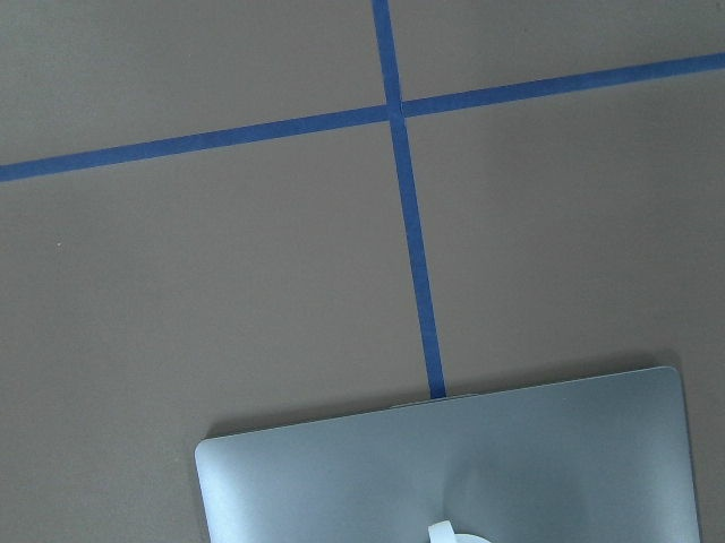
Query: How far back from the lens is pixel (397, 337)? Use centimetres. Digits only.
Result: 33.6
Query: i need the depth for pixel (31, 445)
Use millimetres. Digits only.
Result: 342
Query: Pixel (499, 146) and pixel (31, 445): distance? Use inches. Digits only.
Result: 14.1
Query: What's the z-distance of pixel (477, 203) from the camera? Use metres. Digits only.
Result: 0.330
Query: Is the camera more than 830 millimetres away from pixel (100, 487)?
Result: No.
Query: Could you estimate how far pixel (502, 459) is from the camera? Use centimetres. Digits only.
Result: 32.9
